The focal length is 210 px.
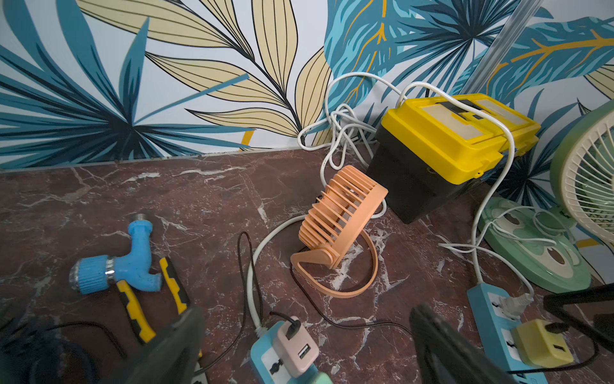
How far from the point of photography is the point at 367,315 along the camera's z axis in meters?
0.308

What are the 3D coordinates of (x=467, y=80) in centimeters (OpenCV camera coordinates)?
(49.8, -32.0, 66.3)

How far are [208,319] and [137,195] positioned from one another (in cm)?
23.0

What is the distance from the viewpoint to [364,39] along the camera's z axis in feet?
1.490

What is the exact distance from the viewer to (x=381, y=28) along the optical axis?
454 millimetres

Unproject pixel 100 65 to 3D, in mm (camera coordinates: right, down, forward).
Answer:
(-300, -172, 313)

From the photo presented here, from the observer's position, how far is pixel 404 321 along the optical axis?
313 mm

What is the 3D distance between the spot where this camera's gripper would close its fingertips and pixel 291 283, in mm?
233

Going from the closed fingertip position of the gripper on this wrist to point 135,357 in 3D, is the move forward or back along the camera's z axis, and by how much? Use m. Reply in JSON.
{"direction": "back", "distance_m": 0.030}

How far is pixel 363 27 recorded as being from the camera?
437mm

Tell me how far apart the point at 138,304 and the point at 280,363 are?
175mm

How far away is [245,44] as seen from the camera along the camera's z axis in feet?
1.221

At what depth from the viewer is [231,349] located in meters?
0.251

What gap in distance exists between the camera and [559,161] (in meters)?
0.359

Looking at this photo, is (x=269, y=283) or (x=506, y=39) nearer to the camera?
(x=269, y=283)

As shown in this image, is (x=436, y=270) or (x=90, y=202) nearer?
(x=90, y=202)

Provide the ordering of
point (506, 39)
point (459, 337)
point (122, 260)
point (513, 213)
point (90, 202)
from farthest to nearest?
point (506, 39) > point (513, 213) > point (90, 202) > point (122, 260) > point (459, 337)

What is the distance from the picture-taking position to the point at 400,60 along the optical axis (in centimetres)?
52.3

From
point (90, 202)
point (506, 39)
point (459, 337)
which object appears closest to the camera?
point (459, 337)

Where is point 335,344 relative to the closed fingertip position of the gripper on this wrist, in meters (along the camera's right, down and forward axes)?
(0.038, 0.134, 0.181)

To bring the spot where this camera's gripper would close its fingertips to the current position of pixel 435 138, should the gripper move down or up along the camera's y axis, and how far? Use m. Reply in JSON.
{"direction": "up", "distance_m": 0.130}

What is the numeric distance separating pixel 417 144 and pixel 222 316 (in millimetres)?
377

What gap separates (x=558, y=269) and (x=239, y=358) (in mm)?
588

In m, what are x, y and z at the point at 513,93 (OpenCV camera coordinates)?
(0.573, -0.253, 0.593)

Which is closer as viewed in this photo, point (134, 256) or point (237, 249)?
point (134, 256)

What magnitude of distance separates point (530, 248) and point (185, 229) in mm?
647

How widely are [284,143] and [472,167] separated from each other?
1.263 ft
